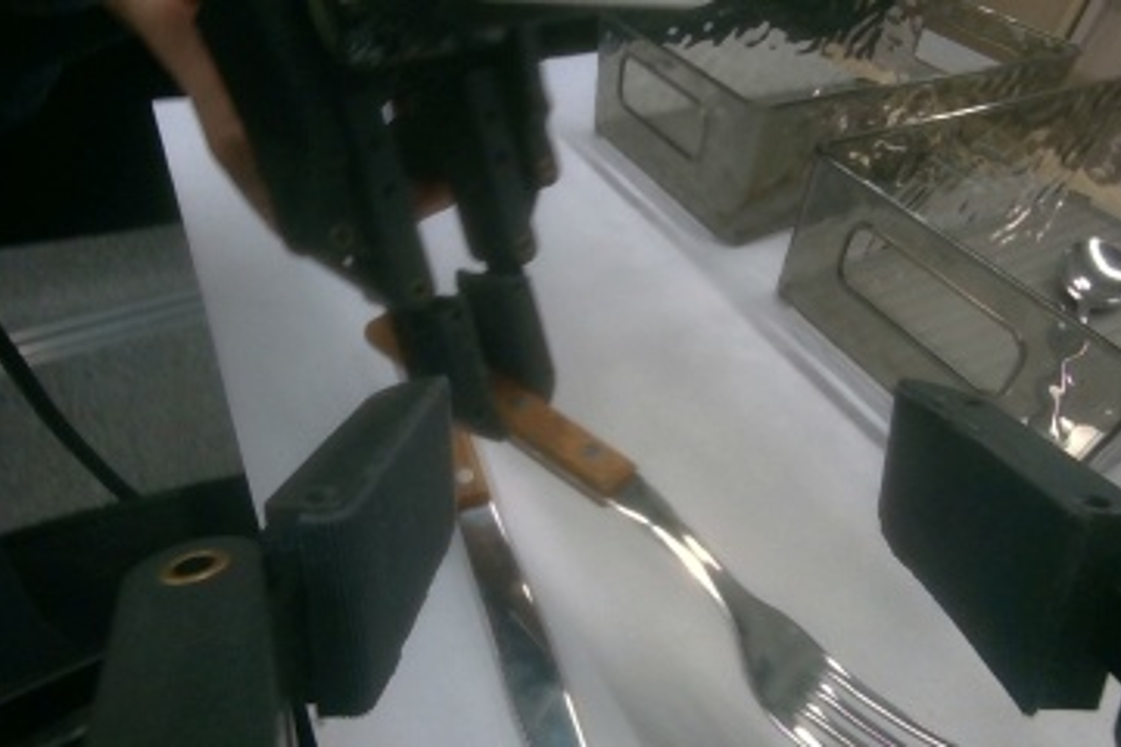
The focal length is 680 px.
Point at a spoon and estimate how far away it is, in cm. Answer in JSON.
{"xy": [1100, 272], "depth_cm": 33.6}
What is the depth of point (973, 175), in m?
0.36
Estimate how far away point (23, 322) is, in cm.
116.7
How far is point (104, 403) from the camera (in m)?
1.07
